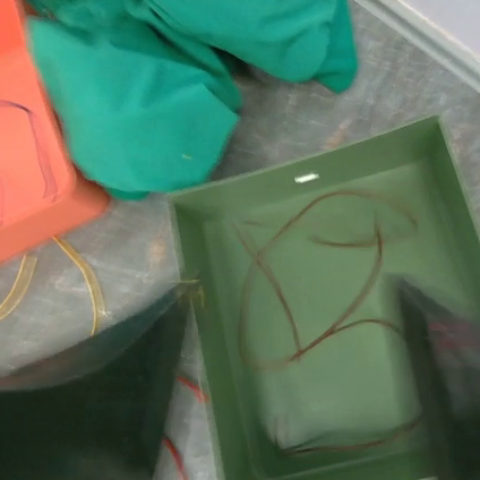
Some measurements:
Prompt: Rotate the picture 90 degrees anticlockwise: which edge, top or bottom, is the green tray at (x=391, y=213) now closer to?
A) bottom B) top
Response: B)

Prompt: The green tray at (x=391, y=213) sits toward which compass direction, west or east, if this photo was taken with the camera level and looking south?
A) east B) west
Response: B)

